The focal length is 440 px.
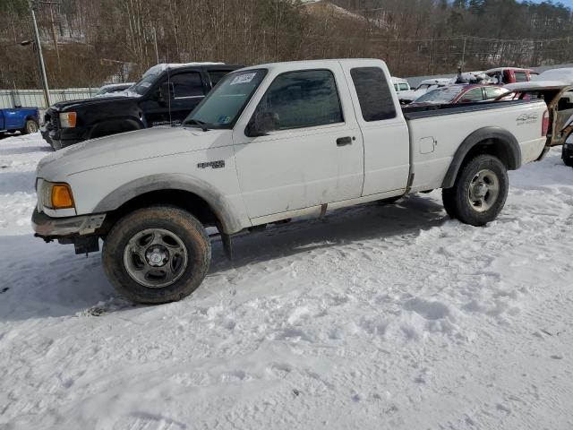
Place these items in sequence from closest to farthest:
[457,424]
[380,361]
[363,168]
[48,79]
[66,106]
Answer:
[457,424], [380,361], [363,168], [66,106], [48,79]

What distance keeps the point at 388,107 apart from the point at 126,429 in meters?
3.71

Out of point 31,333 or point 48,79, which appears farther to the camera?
point 48,79

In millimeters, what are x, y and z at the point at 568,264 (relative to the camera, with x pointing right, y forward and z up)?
(2571, 4047, -452)

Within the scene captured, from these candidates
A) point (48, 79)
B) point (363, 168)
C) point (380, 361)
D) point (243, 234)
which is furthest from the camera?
point (48, 79)

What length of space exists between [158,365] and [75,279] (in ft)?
7.00

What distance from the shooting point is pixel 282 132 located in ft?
13.2

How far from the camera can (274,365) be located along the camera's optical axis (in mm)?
2799

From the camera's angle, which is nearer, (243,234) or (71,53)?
(243,234)

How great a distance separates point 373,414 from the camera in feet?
7.76

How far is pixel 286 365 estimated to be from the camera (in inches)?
109

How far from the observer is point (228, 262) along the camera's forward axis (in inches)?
188

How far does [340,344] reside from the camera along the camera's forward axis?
2982 millimetres

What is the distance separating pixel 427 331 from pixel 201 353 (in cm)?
156

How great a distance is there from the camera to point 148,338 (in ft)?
10.7

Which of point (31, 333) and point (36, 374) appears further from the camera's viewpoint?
point (31, 333)

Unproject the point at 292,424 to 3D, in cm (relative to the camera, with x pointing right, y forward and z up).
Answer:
(3, 233, -110)

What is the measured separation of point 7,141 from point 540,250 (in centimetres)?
1852

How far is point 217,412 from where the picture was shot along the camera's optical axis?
7.93 ft

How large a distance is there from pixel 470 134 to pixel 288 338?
11.1 ft

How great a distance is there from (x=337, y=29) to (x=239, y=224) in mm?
57906

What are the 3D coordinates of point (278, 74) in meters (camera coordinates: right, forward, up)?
(-0.07, 4.09, 1.29)

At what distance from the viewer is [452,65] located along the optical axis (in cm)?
7425
